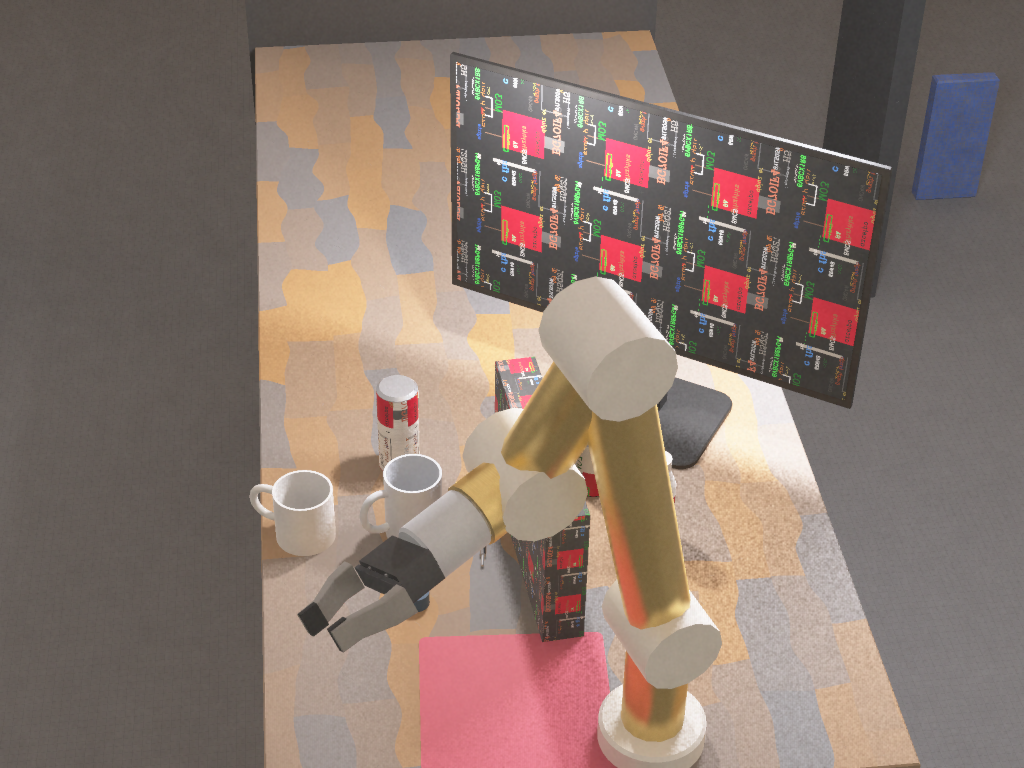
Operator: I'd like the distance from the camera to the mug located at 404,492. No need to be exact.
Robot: 2.2 m.
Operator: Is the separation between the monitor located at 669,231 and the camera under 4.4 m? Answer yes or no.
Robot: Yes.
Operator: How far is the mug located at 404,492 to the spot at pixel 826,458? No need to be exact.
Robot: 1.6 m.
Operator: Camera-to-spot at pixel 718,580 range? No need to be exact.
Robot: 2.2 m.
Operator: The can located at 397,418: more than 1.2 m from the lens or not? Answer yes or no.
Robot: Yes.
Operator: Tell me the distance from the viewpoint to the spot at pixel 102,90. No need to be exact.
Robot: 4.7 m.
